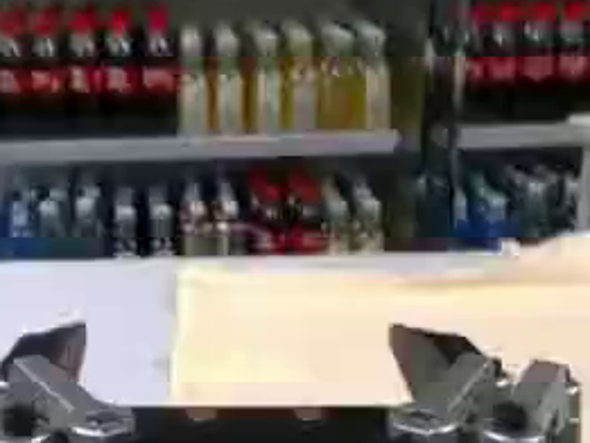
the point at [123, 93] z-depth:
1.40 metres.
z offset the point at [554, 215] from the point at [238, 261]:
0.88 metres.
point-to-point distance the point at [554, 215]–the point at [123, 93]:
0.91 metres.
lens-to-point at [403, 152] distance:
1.50 metres.
